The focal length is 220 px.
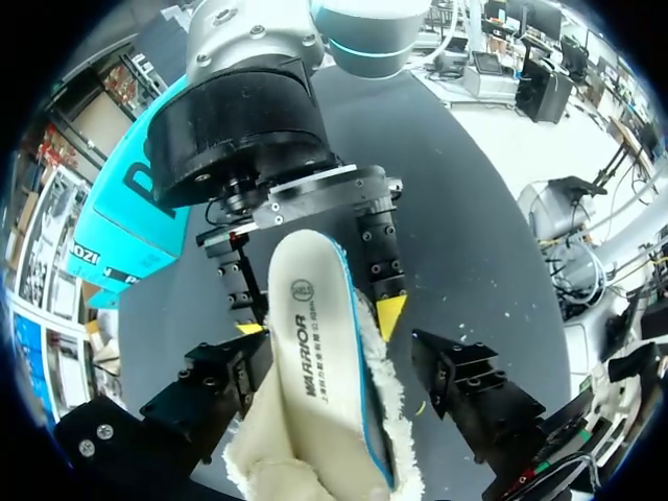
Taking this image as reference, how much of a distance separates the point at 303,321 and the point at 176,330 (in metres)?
0.208

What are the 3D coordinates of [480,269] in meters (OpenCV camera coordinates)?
(0.119, 0.011, 0.159)

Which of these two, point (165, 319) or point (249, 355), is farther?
point (165, 319)

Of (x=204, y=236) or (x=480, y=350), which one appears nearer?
(x=480, y=350)

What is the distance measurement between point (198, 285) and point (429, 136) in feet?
1.072

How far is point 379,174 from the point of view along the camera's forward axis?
0.338ft

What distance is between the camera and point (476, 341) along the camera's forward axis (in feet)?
0.458

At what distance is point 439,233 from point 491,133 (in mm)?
1518

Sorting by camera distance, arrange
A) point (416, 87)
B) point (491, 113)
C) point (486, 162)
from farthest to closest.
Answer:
1. point (491, 113)
2. point (416, 87)
3. point (486, 162)

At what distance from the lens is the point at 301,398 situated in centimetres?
11.0

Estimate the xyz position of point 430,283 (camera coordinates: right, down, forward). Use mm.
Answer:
(73, 22, 166)

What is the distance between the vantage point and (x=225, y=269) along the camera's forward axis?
0.129 metres

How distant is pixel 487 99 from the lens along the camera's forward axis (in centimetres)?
107.7

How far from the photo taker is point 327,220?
8.17 inches

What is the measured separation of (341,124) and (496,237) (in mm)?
233

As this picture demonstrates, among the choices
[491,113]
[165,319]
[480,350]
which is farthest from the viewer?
[491,113]

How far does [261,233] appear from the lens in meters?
0.221

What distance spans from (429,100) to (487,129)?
1355 millimetres

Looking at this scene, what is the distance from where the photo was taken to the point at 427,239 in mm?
179

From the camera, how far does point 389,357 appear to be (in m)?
0.152

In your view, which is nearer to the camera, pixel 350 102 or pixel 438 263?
pixel 438 263

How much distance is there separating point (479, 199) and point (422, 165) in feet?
0.230

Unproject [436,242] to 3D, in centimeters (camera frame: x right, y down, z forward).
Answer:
(8.3, -1.2, 17.6)
